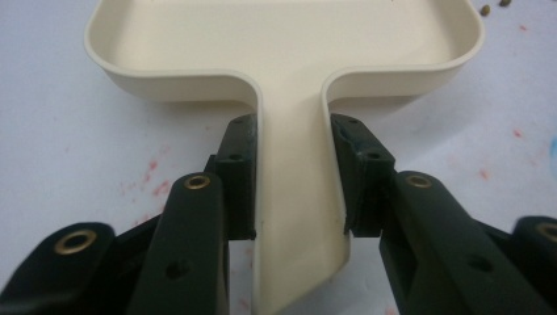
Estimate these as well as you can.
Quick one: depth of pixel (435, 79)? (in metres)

Depth: 0.11 metres.

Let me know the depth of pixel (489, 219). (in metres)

0.12 metres.

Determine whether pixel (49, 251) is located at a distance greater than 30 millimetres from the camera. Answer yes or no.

Yes

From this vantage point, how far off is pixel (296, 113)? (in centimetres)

Close to 12 centimetres.

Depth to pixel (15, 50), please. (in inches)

That's 7 inches.

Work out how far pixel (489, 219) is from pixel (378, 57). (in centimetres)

I get 9 centimetres.

